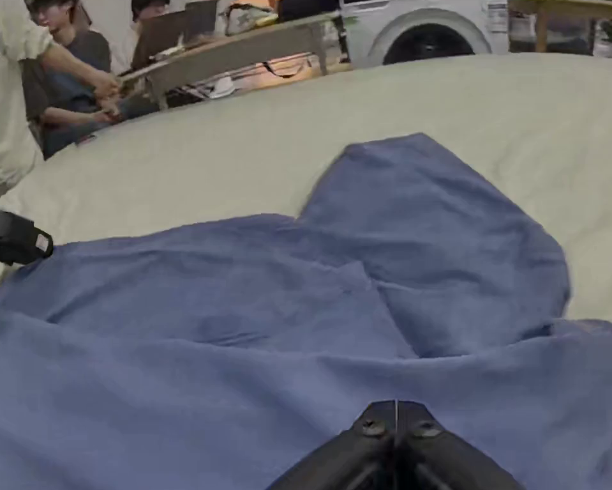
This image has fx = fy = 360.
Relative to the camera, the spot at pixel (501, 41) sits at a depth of 101.3 cm.
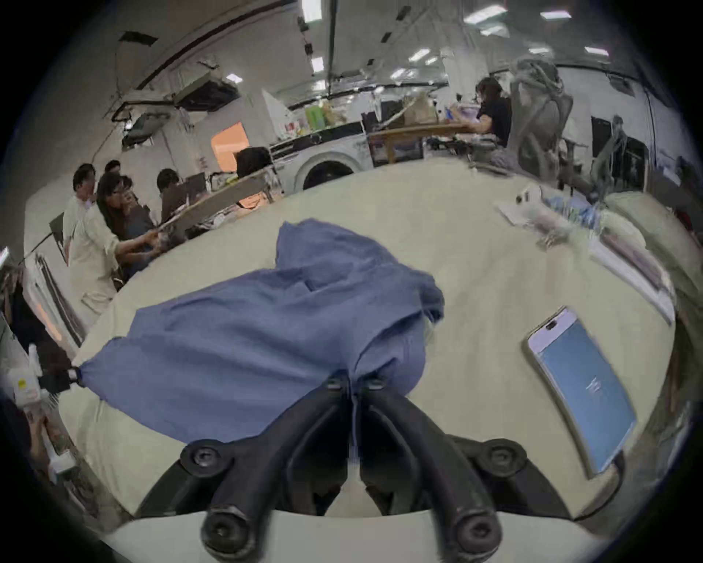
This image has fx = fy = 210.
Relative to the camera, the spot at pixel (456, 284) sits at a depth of 20.7 cm.
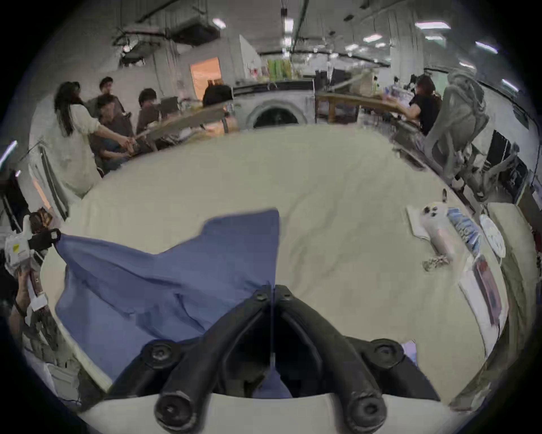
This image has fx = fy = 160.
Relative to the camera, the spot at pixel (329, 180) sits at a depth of 36.1 cm.
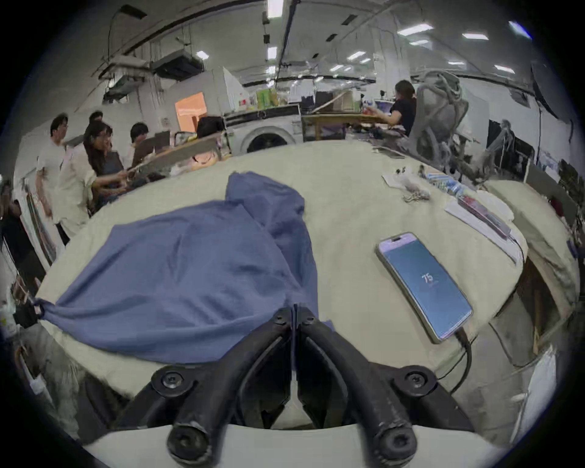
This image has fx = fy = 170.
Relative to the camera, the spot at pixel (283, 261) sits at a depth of 20.4 cm.
